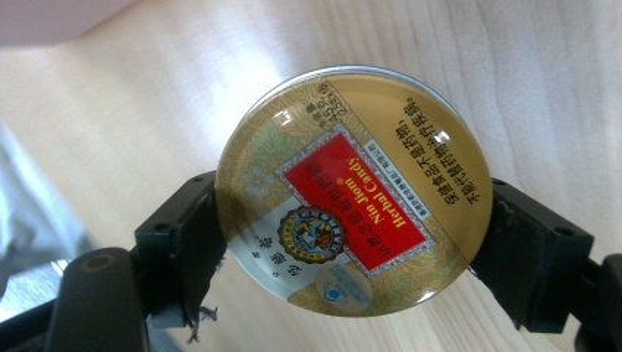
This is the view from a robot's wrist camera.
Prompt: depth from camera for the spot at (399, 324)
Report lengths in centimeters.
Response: roughly 20.3 cm

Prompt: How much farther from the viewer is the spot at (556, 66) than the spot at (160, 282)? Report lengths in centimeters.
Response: roughly 7.0 cm

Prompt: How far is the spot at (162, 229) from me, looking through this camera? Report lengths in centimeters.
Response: roughly 6.7 cm

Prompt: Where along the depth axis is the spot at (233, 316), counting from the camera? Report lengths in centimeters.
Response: roughly 21.2 cm

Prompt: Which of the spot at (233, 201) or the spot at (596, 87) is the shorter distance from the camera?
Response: the spot at (233, 201)

